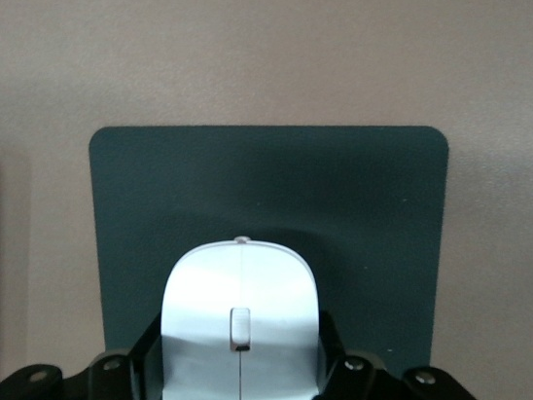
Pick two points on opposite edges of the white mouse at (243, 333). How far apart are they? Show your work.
Actual size ≈ 5.3 cm
Edges: (161, 333), (317, 333)
Size in the image = 317 − 161 = 156 px
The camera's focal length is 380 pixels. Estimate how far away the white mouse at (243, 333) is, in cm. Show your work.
Depth = focal length × actual size / size in the image = 380 × 5.3 / 156 = 12.9 cm
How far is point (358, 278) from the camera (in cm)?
17.6
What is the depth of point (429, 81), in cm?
16.2
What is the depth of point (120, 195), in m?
0.18
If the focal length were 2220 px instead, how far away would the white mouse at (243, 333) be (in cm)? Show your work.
Depth = focal length × actual size / size in the image = 2220 × 5.3 / 156 = 75.4 cm
